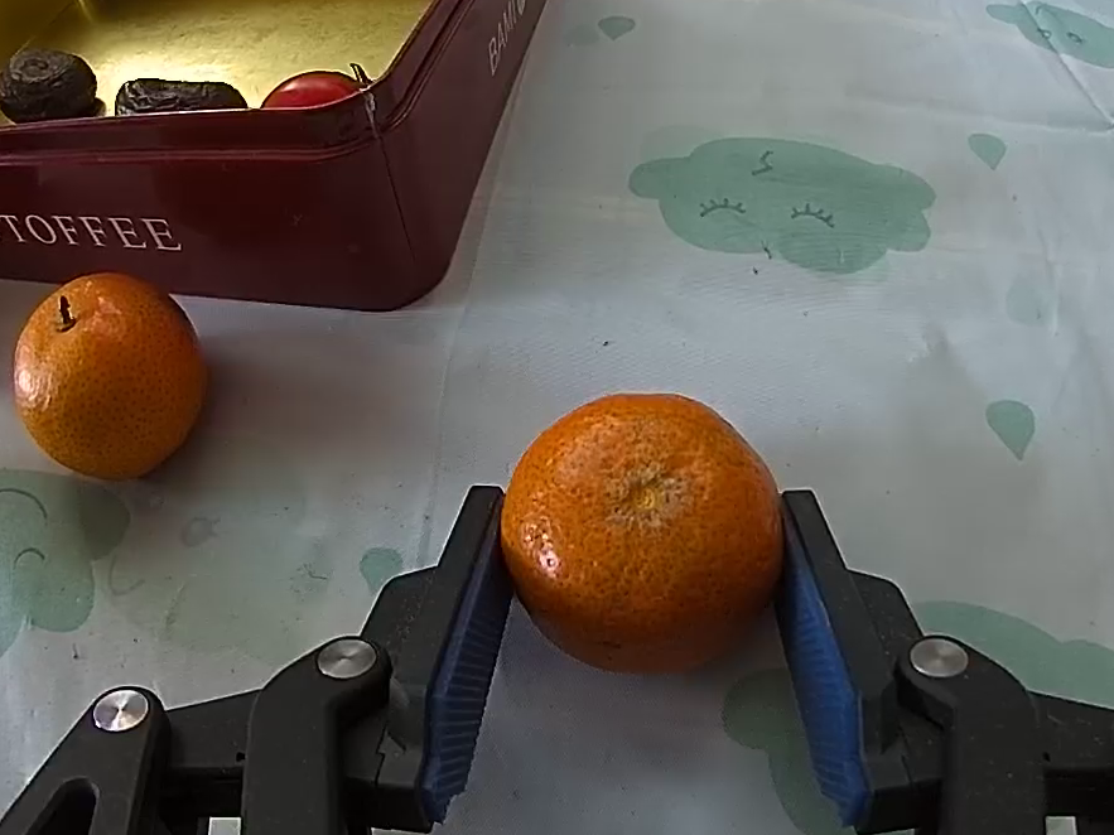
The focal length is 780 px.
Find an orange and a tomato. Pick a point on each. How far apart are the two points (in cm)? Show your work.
Orange: pixel (640, 507), depth ≈ 9.9 cm
Tomato: pixel (310, 86), depth ≈ 16.6 cm
Offset in the image plane ≈ 11.1 cm
Depth offset = 16.6 - 9.9 = 6.7 cm
Distance = sqrt(offset in the image plane^2 + depth offset^2) = sqrt(11.1^2 + 6.7^2) = 13.0 cm
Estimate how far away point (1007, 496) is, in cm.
13.2
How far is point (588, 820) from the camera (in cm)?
9.7
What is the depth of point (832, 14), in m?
0.242
